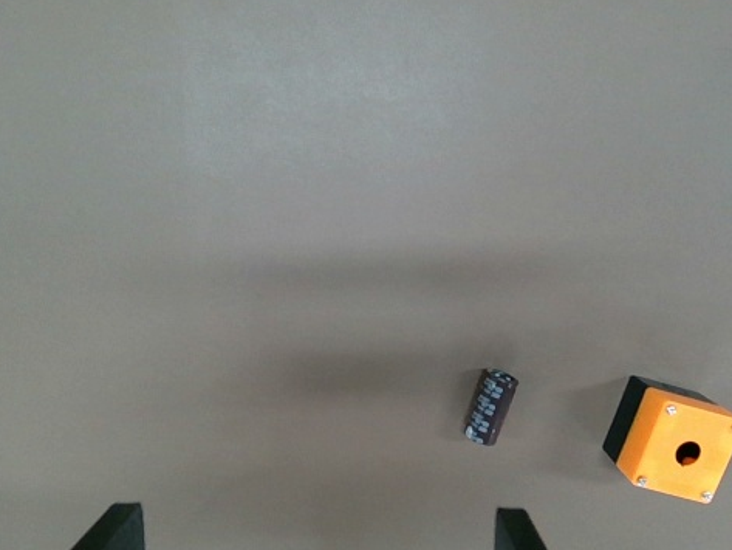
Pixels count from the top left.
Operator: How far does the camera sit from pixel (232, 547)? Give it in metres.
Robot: Somewhere near 0.560 m.
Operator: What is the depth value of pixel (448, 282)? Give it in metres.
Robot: Roughly 0.518 m.
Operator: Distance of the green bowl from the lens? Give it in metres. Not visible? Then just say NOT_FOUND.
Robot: NOT_FOUND
